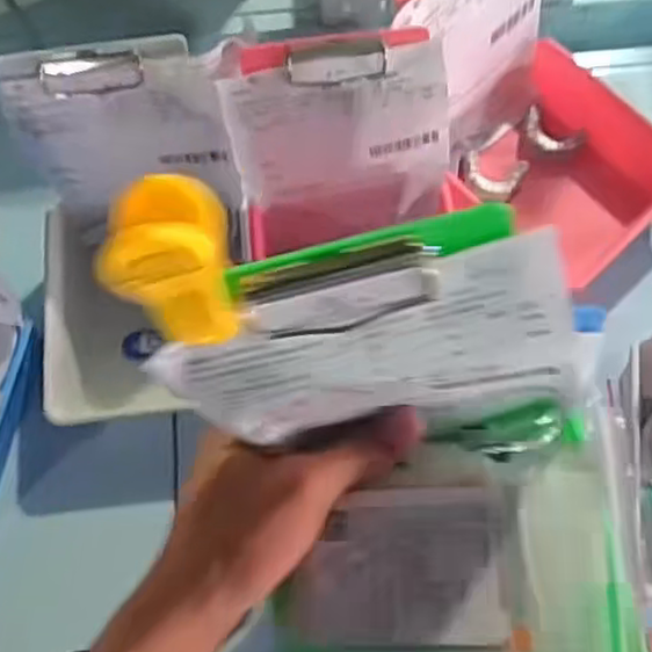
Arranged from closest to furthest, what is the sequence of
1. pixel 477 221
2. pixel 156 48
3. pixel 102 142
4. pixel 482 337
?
pixel 477 221 → pixel 482 337 → pixel 156 48 → pixel 102 142

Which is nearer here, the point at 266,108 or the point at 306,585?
the point at 306,585

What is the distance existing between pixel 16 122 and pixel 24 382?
7.69 inches

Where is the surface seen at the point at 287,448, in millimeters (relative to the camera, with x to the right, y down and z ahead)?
(-17, 53, 368)

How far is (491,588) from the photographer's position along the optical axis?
351 mm

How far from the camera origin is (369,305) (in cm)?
27.5

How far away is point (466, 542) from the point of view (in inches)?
14.04

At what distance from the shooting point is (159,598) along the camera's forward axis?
34.8cm

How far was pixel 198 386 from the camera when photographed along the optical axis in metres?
0.309

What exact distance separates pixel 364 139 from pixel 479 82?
0.129 m

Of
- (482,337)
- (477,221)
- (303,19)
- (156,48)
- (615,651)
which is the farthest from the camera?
(303,19)

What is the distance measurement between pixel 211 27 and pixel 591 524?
0.542 meters

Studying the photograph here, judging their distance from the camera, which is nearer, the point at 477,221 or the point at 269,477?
the point at 477,221

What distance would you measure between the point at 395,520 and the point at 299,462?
49 mm

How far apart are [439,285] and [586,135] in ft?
1.500

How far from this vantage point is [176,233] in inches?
9.88

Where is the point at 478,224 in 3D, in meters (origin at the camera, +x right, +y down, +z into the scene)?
(0.050, -0.033, 0.263)

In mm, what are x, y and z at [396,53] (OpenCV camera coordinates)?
(45, -173, 505)

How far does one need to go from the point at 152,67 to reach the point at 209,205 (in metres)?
0.285

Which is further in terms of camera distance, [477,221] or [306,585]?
[306,585]

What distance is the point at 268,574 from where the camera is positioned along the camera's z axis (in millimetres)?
360

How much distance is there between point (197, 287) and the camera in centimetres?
26.5

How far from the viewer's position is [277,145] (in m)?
0.567
